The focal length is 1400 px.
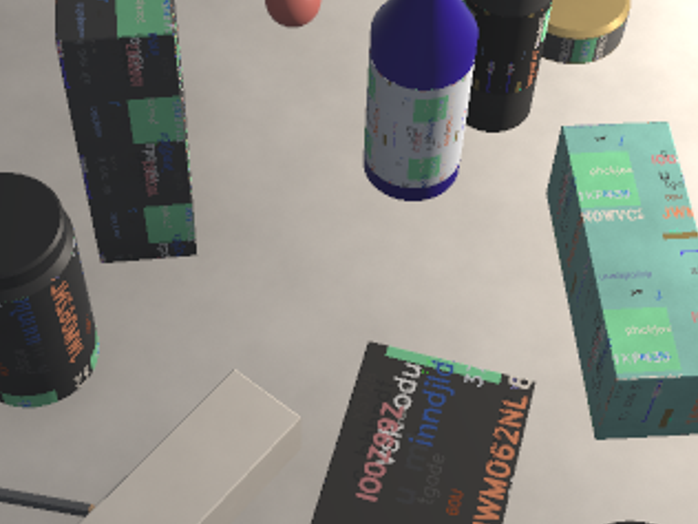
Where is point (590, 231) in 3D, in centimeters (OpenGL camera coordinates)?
(15.1, 1.9, -88.3)

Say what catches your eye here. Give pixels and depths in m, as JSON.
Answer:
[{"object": "bottle", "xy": [418, 80], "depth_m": 0.887}, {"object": "box", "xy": [122, 56], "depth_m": 0.791}]

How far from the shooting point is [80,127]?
834 millimetres

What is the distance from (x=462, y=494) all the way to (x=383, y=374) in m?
0.09

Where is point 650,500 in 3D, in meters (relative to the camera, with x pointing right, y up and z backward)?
(0.184, -0.146, -0.854)

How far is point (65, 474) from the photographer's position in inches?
33.59

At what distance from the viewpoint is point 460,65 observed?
887mm

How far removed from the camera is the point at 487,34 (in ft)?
3.11

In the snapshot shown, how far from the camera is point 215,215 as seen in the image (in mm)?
974

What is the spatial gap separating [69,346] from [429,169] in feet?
0.91

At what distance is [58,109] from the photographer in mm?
1027

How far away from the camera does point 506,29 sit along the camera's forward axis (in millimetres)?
941

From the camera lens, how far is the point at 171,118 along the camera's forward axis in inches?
32.99
